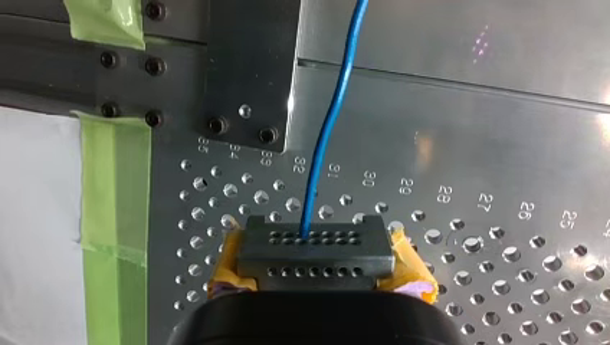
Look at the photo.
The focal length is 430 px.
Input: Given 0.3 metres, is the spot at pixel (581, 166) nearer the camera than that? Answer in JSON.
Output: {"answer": true}
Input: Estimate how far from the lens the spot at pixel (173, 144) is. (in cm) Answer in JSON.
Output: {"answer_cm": 26.2}
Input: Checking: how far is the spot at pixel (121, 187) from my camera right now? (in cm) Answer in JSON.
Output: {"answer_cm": 28.1}
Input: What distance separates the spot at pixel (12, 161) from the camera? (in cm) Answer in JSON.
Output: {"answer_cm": 29.9}
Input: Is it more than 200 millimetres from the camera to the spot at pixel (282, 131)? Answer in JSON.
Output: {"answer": true}
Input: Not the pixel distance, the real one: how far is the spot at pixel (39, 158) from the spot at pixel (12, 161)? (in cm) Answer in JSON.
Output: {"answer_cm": 2.5}
